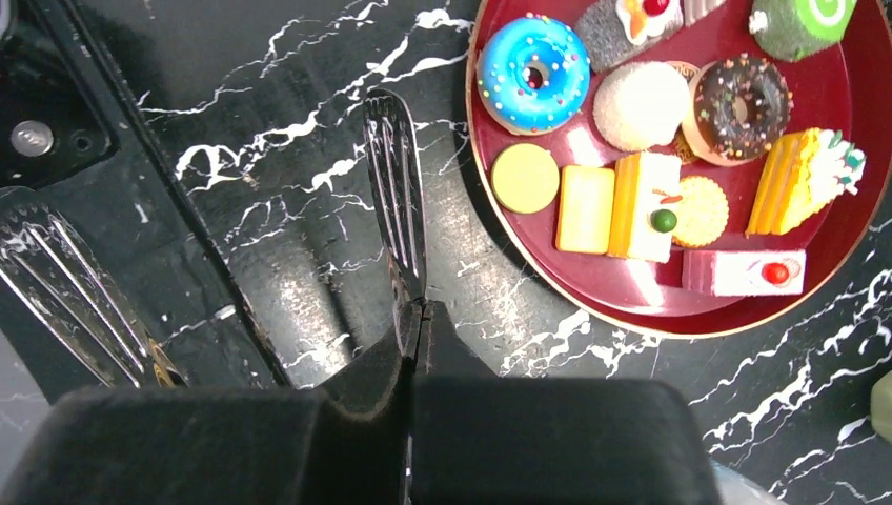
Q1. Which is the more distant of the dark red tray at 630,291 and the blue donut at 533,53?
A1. The dark red tray

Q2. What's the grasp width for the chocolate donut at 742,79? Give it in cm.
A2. 6.3 cm

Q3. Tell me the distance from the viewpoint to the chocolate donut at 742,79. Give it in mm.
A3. 282 mm

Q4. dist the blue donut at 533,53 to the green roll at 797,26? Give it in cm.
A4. 17.6 cm

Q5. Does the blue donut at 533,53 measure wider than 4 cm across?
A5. Yes

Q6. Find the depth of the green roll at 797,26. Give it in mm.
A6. 288 mm

